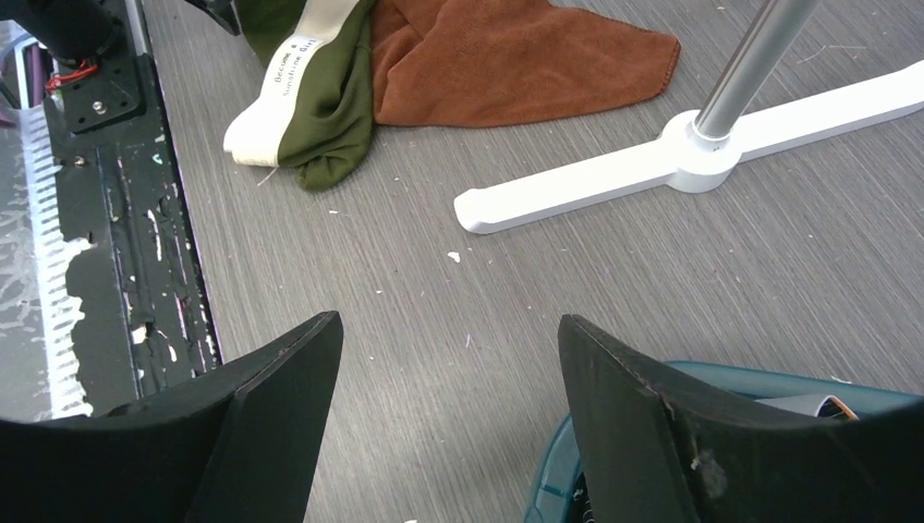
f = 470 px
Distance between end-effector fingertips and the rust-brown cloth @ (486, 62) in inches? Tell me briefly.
It measures 10.9 inches.
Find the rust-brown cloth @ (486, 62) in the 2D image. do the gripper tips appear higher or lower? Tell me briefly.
In the 2D image, the gripper tips appear lower than the rust-brown cloth @ (486, 62).
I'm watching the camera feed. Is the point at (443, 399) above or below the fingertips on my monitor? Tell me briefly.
The point at (443, 399) appears below the fingertips in the image.
